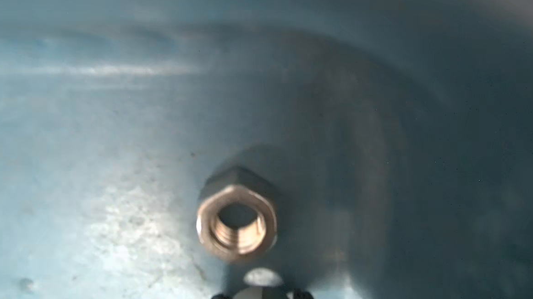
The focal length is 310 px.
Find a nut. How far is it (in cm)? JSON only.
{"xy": [240, 188], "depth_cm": 8.5}
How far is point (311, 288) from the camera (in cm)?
10.0
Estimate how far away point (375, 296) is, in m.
0.099
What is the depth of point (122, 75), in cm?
8.0
